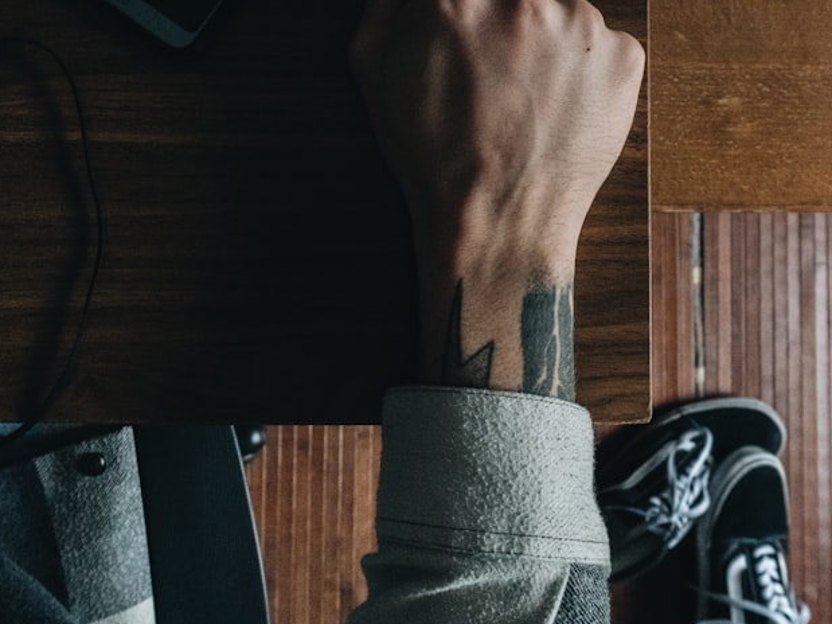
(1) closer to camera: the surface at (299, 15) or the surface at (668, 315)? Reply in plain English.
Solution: The surface at (299, 15) sits closer.
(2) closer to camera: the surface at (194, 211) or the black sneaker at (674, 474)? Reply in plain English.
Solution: The surface at (194, 211) sits closer.
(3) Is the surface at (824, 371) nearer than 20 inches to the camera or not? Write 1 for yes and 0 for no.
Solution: 0
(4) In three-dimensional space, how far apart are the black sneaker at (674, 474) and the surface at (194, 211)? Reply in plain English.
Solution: Approximately 30.3 inches.
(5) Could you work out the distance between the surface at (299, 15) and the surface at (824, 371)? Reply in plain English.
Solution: Roughly 32.6 inches in a straight line.
